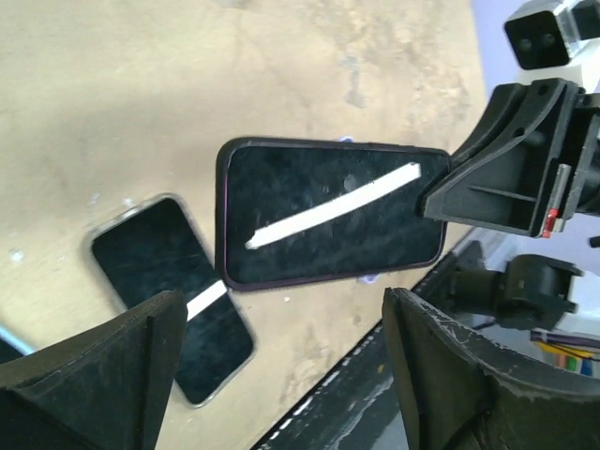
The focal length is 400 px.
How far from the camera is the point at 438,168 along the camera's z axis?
0.798ft

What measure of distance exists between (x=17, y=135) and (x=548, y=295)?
0.51m

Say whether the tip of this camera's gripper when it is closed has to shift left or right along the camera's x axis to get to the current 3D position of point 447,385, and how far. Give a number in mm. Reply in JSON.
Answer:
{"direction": "right", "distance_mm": 39}

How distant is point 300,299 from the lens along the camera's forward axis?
38.2cm

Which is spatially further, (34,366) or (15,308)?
(15,308)

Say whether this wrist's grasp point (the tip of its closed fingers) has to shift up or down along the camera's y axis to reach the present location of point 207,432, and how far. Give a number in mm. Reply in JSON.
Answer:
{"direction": "down", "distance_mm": 137}

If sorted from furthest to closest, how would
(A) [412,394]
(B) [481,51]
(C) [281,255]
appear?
1. (B) [481,51]
2. (C) [281,255]
3. (A) [412,394]

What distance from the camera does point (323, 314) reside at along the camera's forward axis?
40.3 centimetres

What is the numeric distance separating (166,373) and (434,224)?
182mm

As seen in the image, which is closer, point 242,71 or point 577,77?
point 577,77

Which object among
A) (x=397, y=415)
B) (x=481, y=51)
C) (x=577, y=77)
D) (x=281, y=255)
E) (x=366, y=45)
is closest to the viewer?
(x=281, y=255)

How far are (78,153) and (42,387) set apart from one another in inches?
8.62

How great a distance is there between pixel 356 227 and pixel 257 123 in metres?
0.17

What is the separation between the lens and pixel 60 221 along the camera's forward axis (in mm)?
246

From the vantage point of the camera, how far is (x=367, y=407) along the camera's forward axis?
0.44 metres

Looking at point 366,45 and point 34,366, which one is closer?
point 34,366

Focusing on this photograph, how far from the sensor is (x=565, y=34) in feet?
0.84

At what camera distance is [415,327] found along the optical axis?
116mm

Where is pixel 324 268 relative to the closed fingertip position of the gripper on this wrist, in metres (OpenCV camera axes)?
(0.018, -0.003, 0.067)

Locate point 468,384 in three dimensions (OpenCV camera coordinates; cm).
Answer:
(3.3, 3.2, 7.8)

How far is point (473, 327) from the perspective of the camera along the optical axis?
1.945 ft

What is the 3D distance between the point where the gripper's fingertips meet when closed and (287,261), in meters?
0.06

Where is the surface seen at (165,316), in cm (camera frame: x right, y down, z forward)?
(-4.2, 2.9, 12.7)

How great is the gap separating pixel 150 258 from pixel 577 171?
0.926ft

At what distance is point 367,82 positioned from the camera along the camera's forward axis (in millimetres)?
453

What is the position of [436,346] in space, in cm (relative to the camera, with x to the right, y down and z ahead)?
(3.3, 3.0, 9.7)

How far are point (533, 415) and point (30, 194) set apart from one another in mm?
265
